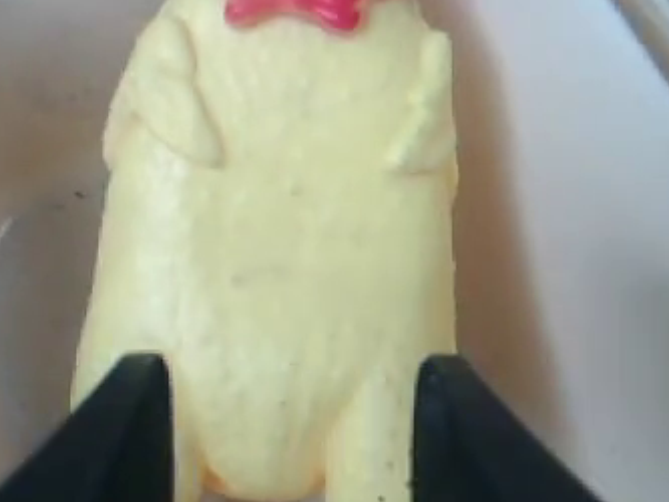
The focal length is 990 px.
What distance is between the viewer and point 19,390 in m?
0.305

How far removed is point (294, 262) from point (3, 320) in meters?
0.134

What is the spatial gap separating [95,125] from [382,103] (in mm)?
139

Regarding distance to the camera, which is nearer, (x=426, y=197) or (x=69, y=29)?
(x=426, y=197)

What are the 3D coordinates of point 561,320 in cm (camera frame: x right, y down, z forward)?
(5.7, 1.7, 25.7)

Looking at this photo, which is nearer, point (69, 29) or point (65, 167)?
point (69, 29)

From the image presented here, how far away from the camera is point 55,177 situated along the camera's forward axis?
32.7 centimetres

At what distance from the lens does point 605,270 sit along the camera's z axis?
230 millimetres

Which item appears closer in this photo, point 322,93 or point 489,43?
point 322,93

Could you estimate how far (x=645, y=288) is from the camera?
0.218 m

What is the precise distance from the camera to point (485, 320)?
0.292m

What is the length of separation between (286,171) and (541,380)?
104 mm

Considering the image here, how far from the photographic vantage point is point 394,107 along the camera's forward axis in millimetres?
214

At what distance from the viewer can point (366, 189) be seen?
0.715 ft

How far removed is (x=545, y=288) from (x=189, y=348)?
9.6cm

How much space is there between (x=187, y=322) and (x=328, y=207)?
0.130 feet

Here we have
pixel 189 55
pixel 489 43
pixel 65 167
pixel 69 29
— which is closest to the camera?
pixel 189 55

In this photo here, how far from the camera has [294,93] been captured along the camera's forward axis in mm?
211

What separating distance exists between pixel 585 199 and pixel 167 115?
9.6cm

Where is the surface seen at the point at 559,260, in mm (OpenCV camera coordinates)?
(55, 2, 247)

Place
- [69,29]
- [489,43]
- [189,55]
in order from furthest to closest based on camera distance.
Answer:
1. [69,29]
2. [489,43]
3. [189,55]

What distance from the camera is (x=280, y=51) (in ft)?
0.686

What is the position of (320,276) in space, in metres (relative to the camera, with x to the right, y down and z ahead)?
(-0.003, 0.006, 0.221)
